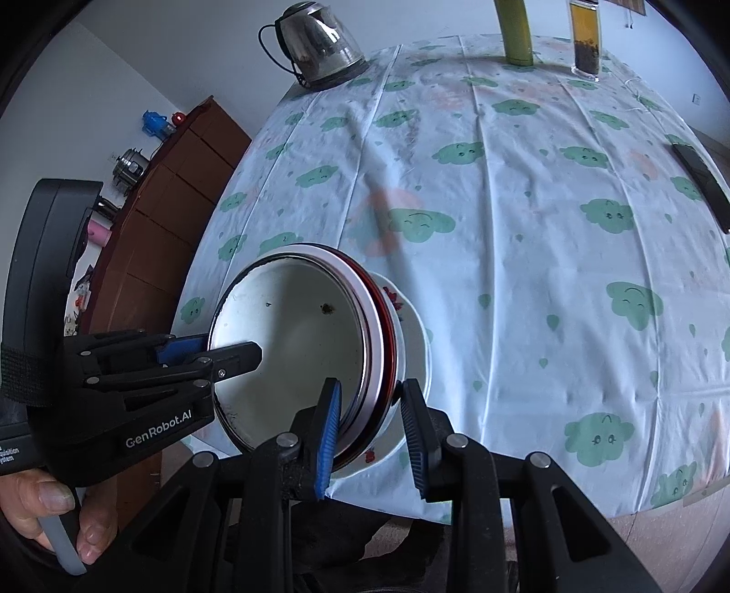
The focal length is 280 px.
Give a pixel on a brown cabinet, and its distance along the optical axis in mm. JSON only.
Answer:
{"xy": [173, 195], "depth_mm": 1518}

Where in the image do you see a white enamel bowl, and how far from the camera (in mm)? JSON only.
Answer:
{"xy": [292, 329], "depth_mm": 179}

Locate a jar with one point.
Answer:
(586, 41)

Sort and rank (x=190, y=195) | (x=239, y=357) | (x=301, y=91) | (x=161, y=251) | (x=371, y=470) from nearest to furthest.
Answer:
1. (x=239, y=357)
2. (x=371, y=470)
3. (x=301, y=91)
4. (x=161, y=251)
5. (x=190, y=195)

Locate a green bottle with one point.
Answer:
(515, 32)

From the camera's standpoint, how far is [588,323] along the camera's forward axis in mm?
179

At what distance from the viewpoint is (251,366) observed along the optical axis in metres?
0.160

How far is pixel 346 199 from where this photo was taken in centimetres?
32.4

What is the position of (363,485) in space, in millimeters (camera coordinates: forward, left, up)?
(207, 4, -145)

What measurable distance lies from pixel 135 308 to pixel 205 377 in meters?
1.904

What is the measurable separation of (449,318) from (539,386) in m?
0.095

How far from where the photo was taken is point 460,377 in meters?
0.210

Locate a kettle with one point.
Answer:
[319, 46]

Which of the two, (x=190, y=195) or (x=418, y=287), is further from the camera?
(x=190, y=195)

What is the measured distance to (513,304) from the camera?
21.1 cm

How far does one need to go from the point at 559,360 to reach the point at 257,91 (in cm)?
253.7

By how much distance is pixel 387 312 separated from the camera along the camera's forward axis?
12.0 centimetres

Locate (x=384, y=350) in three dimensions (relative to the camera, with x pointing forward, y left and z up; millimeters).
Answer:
(114, -7, -15)

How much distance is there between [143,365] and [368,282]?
0.488 feet

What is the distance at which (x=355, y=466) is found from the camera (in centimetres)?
17.7

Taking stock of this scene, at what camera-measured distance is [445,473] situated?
0.225ft

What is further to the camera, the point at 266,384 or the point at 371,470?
the point at 371,470

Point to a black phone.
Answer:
(703,182)
